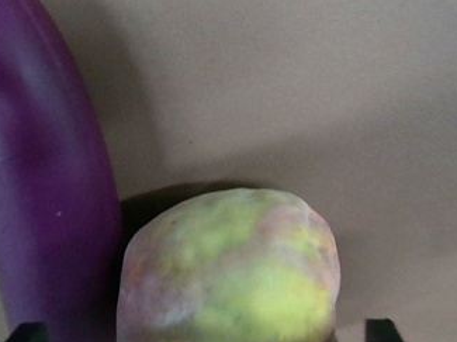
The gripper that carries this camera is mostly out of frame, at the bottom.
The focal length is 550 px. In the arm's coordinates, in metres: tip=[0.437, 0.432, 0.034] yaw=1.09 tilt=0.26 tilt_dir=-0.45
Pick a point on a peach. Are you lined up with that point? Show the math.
Peach: pixel (229, 323)
Spot straight below the gripper: (208, 332)
Offset right in the picture ~ 0.007 m
Offset up in the picture ~ 0.019 m
Picture right, in the arm's axes = (cos(yaw), sin(yaw)) = (cos(1.09), sin(1.09)) = (0.462, 0.887)
Picture up, in the arm's axes = (-sin(yaw), cos(yaw)) = (-0.887, 0.462)
Move = offset right * picture right + offset up * picture up = 0.007 * (0.462, 0.887) + 0.019 * (-0.887, 0.462) = (-0.014, 0.015) m
Target = tip + move = (0.437, 0.432) + (-0.014, 0.015) = (0.423, 0.447) m
Length of the move = sqrt((-0.014)**2 + 0.015**2) = 0.021 m
Lined up (within 0.02 m)? 0.021 >= 0.02, so no
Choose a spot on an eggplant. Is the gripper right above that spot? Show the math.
Eggplant: pixel (23, 190)
Spot straight below the gripper: (208, 332)
Offset right in the picture ~ -0.049 m
Offset up in the picture ~ 0.048 m
Picture right, in the arm's axes = (cos(yaw), sin(yaw)) = (cos(1.09), sin(1.09)) = (0.462, 0.887)
Picture up, in the arm's axes = (-sin(yaw), cos(yaw)) = (-0.887, 0.462)
Move = offset right * picture right + offset up * picture up = -0.049 * (0.462, 0.887) + 0.048 * (-0.887, 0.462) = (-0.065, -0.021) m
Target = tip + move = (0.437, 0.432) + (-0.065, -0.021) = (0.372, 0.411) m
Length of the move = sqrt((-0.065)**2 + (-0.021)**2) = 0.068 m
Lined up (within 0.02 m)? 0.068 >= 0.02, so no
